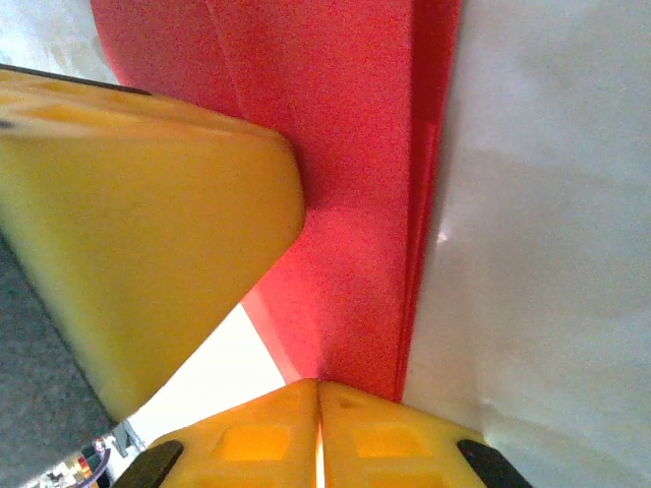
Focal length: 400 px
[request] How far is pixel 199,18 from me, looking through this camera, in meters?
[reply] 0.070 meters
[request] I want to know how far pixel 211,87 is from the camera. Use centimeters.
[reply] 7.6 centimeters
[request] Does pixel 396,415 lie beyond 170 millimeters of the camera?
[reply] no
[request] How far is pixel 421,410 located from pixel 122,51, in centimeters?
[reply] 10.3 centimeters
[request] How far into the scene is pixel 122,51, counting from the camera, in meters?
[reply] 0.094 meters
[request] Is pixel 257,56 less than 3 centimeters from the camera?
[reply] no
